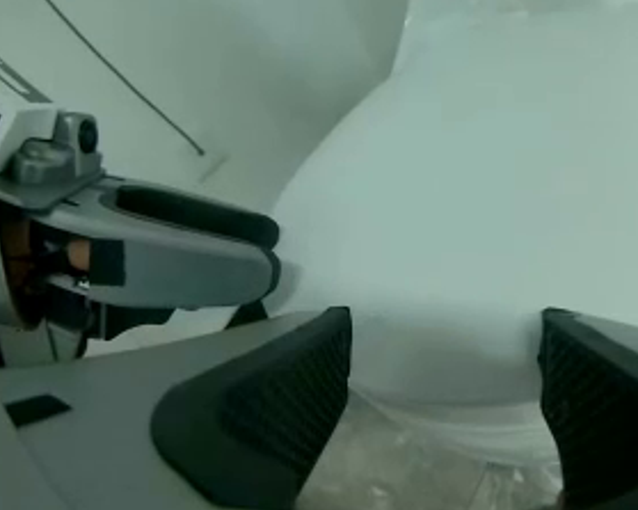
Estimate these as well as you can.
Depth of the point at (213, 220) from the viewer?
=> 22 cm
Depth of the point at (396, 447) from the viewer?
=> 59 cm
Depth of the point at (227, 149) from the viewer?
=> 86 cm
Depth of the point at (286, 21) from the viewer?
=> 81 cm
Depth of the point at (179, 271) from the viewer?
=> 15 cm
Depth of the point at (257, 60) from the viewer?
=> 82 cm
